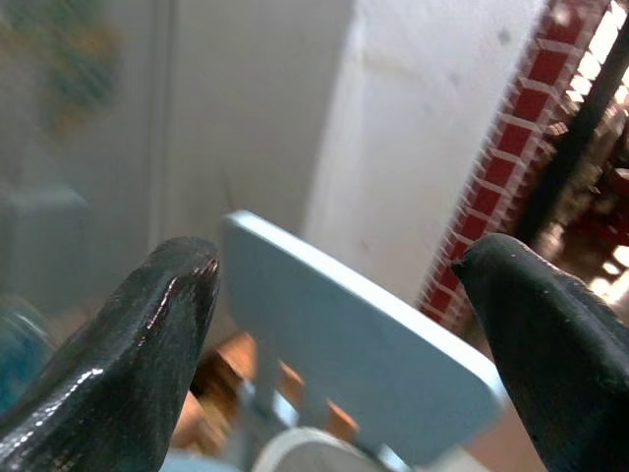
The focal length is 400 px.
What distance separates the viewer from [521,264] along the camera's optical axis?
0.082 meters

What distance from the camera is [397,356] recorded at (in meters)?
0.441

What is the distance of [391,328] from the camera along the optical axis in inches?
16.96

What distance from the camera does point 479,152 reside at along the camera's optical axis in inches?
26.55

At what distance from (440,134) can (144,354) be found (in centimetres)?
71.8

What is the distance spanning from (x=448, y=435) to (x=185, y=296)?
0.462 metres

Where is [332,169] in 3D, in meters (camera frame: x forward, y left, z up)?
(0.864, -0.039, 0.134)

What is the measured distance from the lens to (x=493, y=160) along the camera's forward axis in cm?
66.6

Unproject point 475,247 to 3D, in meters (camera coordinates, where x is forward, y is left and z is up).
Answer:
(0.101, -0.041, -0.004)

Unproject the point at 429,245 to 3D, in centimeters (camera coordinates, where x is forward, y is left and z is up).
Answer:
(78.2, -22.6, -2.7)

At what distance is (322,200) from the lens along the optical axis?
2.930 feet

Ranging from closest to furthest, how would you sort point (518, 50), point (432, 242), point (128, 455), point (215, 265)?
point (128, 455) → point (215, 265) → point (518, 50) → point (432, 242)

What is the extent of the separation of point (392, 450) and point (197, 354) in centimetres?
51.5

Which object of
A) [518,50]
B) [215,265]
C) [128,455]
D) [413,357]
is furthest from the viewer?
[518,50]

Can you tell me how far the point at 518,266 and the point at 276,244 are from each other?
0.410 m

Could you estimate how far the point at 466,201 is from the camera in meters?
0.712

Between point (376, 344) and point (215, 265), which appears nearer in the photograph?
point (215, 265)

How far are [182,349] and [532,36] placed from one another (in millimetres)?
695

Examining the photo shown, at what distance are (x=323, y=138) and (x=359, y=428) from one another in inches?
20.72

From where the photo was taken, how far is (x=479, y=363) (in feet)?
1.279

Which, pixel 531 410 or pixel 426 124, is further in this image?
pixel 426 124

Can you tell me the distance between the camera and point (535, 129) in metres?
0.622

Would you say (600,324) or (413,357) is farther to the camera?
(413,357)
